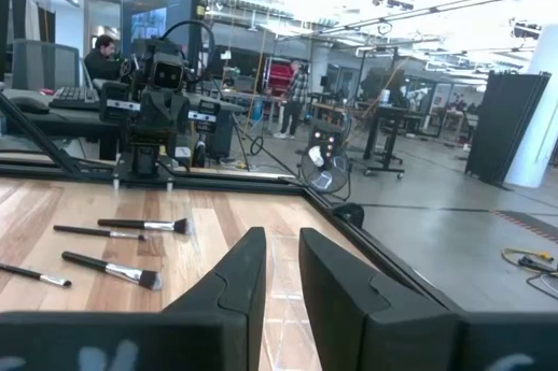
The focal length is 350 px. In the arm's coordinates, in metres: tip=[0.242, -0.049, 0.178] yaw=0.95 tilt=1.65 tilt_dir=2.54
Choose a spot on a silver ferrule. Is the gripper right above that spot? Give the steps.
Silver ferrule: at (57, 281)
Going straight down, the gripper lands: below the picture
Error right in the picture ≈ -0.189 m
Error up in the picture ≈ 0.245 m
Picture right, in the arm's axes = (cos(yaw), sin(yaw)) = (cos(0.95), sin(0.95)) = (0.582, 0.813)
Picture up, in the arm's axes = (-sin(yaw), cos(yaw)) = (-0.813, 0.582)
Move = error right · picture right + error up · picture up = -0.189 · (0.582, 0.813) + 0.245 · (-0.813, 0.582) = (-0.309, -0.011) m
Target = tip + move = (0.242, -0.049) + (-0.309, -0.011) = (-0.067, -0.060) m
Distance to move = √((-0.309)² + (-0.011)²) = 0.309 m
Lined up (within 0.02 m)? 0.309 ≥ 0.02, so no
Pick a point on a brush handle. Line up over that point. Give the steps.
Brush handle: at (91, 262)
Going straight down, the gripper lands: below the picture
Error right in the picture ≈ -0.168 m
Error up in the picture ≈ 0.284 m
Picture right, in the arm's axes = (cos(yaw), sin(yaw)) = (cos(0.95), sin(0.95)) = (0.582, 0.813)
Picture up, in the arm's axes = (-sin(yaw), cos(yaw)) = (-0.813, 0.582)
Move = error right · picture right + error up · picture up = -0.168 · (0.582, 0.813) + 0.284 · (-0.813, 0.582) = (-0.329, 0.029) m
Target = tip + move = (0.242, -0.049) + (-0.329, 0.029) = (-0.087, -0.020) m
Distance to move = √((-0.329)² + 0.029²) = 0.330 m
Lined up before moving (within 0.02 m)? 0.330 ≥ 0.02, so no
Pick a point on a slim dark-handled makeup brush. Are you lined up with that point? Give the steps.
Slim dark-handled makeup brush: at (143, 277)
Going straight down, the gripper lands: below the picture
Error right in the picture ≈ -0.098 m
Error up in the picture ≈ 0.266 m
Picture right, in the arm's axes = (cos(yaw), sin(yaw)) = (cos(0.95), sin(0.95)) = (0.582, 0.813)
Picture up, in the arm's axes = (-sin(yaw), cos(yaw)) = (-0.813, 0.582)
Move = error right · picture right + error up · picture up = -0.098 · (0.582, 0.813) + 0.266 · (-0.813, 0.582) = (-0.273, 0.075) m
Target = tip + move = (0.242, -0.049) + (-0.273, 0.075) = (-0.031, 0.026) m
Distance to move = √((-0.273)² + 0.075²) = 0.283 m
Lined up (within 0.02 m)? 0.283 ≥ 0.02, so no
